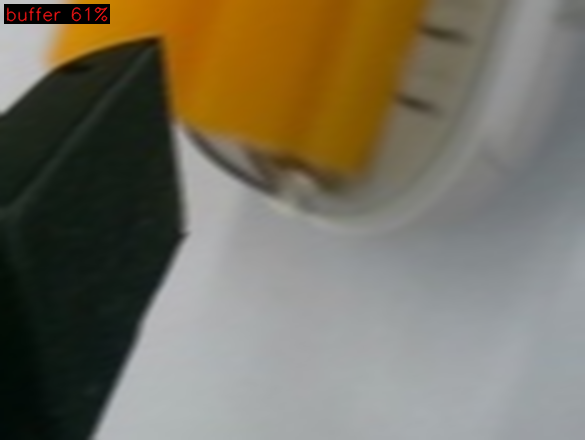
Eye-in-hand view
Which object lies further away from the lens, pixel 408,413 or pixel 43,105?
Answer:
Between pixel 43,105 and pixel 408,413, the one that lies farther from the camera is pixel 408,413.
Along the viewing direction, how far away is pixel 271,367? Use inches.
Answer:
From the lens, pixel 271,367 is about 10.1in away.
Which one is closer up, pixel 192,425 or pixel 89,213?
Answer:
In this photo, of pixel 192,425 and pixel 89,213, the one closer to the camera is pixel 89,213.
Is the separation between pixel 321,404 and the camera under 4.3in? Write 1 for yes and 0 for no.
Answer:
0
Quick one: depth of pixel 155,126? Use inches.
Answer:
The range from the camera to pixel 155,126 is 4.1in.
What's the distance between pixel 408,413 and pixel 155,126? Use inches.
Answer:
From pixel 408,413 to pixel 155,126 it is 6.1in.
